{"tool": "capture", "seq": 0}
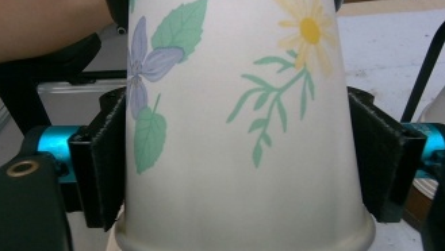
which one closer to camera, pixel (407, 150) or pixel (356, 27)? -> pixel (407, 150)
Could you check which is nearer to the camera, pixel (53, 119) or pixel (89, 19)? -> pixel (89, 19)
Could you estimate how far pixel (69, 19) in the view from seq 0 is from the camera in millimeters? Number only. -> 307
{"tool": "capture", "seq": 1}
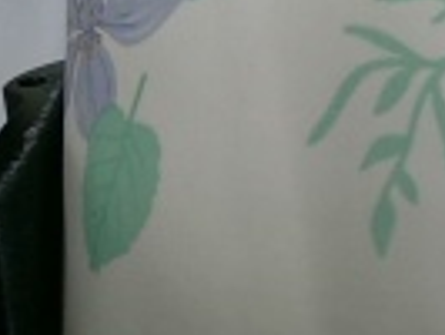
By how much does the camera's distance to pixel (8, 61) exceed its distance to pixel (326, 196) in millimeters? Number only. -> 192
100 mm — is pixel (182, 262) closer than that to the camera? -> yes
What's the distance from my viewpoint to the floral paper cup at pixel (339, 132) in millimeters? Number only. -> 54
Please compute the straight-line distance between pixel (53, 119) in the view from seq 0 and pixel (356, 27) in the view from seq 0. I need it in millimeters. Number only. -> 1361
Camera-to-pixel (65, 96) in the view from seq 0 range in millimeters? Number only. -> 1465
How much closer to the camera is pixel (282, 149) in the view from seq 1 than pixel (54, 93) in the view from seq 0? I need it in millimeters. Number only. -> 1435
